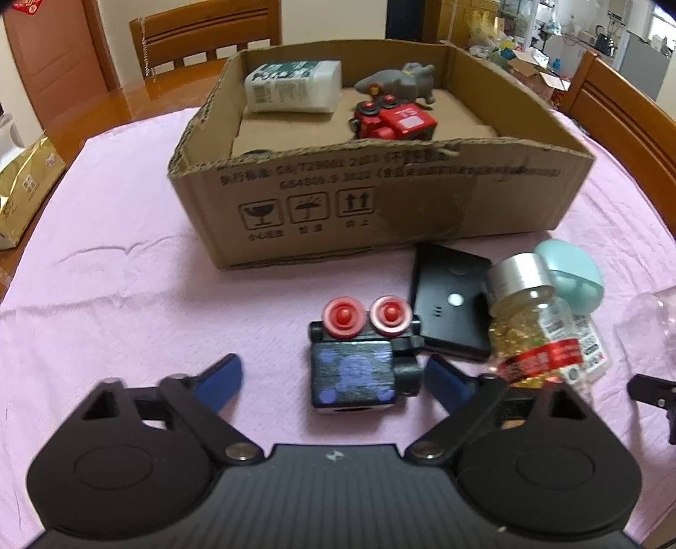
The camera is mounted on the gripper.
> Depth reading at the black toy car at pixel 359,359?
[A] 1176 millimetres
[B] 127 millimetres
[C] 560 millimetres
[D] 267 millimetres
B
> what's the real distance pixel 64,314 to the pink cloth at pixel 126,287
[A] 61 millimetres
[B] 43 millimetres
A
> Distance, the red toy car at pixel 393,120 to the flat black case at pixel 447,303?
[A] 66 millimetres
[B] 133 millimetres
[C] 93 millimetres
B
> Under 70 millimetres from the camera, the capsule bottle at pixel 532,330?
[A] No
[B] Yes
A
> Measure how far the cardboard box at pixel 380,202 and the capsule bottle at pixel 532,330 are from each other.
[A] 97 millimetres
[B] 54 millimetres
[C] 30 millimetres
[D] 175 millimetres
A
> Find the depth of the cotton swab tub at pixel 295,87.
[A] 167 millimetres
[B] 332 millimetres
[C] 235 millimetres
C
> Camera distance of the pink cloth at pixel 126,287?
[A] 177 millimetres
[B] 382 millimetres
A
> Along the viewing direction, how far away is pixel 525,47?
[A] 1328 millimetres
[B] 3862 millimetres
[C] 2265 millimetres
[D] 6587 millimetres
C
